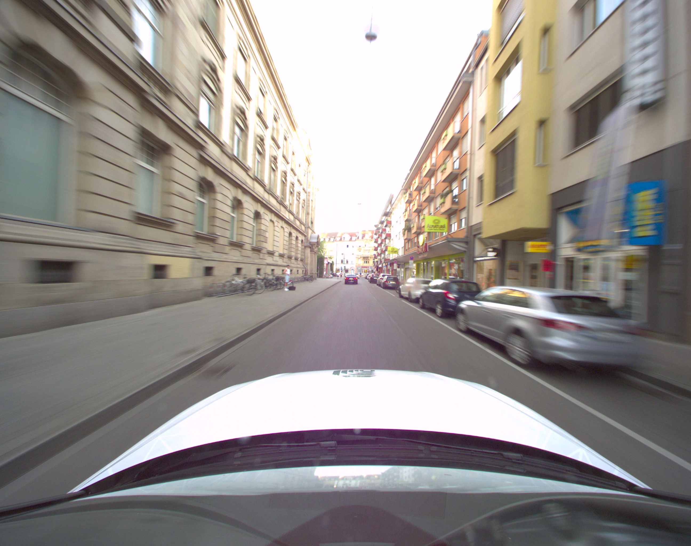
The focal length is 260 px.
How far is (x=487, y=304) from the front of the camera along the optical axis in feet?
19.6

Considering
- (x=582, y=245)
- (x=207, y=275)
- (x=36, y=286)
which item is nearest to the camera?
(x=36, y=286)

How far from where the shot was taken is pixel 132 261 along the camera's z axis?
7.34 metres

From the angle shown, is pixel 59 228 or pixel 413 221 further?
pixel 413 221

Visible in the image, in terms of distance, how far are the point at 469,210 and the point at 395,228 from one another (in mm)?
35985

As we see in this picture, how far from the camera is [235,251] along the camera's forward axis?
1627 centimetres

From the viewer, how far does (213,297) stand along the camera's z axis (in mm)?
12069

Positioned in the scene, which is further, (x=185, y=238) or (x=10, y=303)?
(x=185, y=238)

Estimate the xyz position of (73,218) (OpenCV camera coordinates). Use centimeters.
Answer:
(-683, -129, 639)

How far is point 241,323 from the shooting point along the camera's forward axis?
22.7 ft

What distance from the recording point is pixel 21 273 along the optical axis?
4909mm

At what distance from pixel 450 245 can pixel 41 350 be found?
1926 cm

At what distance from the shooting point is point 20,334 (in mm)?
4854

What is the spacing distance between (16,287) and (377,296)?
14.9 meters

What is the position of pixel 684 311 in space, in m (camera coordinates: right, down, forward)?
(7.85, 0.93, 6.08)

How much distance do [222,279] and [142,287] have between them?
634 centimetres

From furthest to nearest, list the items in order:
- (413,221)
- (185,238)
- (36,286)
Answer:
(413,221) > (185,238) > (36,286)

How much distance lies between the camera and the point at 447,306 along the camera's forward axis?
9.27 meters

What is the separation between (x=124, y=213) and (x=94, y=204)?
87cm

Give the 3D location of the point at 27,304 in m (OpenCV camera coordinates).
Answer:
(-6.22, 0.62, 4.97)

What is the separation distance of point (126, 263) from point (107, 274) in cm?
60

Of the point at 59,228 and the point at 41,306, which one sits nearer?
the point at 41,306

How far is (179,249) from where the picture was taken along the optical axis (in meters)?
9.89
